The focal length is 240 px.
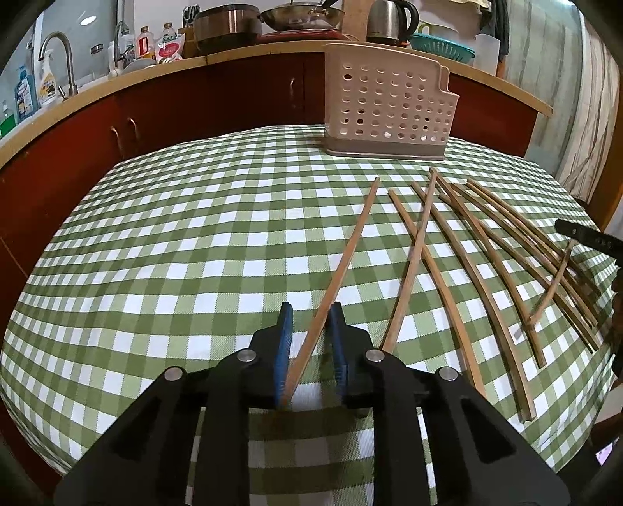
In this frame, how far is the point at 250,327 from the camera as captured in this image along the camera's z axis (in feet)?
0.41

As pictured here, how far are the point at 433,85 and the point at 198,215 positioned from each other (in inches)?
12.16

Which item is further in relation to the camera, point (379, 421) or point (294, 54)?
point (294, 54)

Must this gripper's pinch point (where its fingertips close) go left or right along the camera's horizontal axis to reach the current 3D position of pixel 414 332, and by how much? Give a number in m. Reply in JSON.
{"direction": "right", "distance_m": 0.059}

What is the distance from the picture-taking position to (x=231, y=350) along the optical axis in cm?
11.6

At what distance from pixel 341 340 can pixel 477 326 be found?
101mm

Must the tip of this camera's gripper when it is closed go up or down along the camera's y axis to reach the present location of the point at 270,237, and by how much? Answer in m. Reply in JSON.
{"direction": "up", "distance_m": 0.046}

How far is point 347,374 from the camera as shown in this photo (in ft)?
0.24

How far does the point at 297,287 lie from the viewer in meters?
0.15

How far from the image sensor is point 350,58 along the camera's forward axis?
0.20m

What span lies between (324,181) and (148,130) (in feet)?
1.89

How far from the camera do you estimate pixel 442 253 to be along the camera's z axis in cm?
16.8

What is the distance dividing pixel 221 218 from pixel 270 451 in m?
0.17

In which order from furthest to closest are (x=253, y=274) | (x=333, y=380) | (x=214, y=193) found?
(x=214, y=193) > (x=253, y=274) > (x=333, y=380)

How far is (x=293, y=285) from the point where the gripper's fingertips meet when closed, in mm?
25

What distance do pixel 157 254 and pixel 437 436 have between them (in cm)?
20.6

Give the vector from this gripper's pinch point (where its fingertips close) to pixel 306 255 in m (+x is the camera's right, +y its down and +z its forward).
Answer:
(-0.004, -0.032, 0.036)

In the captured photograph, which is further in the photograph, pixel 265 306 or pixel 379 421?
pixel 265 306

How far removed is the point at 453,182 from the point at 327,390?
0.905 feet

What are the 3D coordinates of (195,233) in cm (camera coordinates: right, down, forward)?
(-9.7, -1.5, 18.3)

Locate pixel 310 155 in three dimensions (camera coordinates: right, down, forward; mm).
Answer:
(-2, -121, 288)

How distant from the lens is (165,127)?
53.4 centimetres

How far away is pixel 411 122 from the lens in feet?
0.83

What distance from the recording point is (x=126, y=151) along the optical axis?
1.396 feet

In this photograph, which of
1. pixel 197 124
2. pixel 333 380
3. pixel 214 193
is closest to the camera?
pixel 333 380

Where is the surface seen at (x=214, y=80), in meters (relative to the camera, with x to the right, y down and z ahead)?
(-0.333, -0.586, 0.619)

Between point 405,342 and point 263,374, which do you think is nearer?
point 263,374
